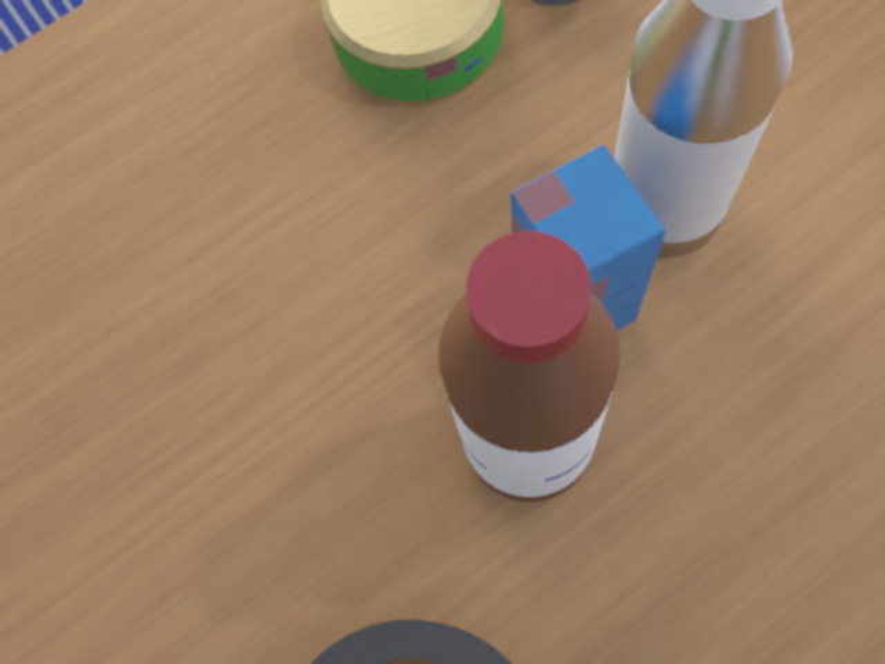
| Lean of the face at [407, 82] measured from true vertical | 0° |
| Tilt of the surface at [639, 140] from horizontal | 90° |
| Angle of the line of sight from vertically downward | 20° |
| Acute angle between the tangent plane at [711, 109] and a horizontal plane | 68° |
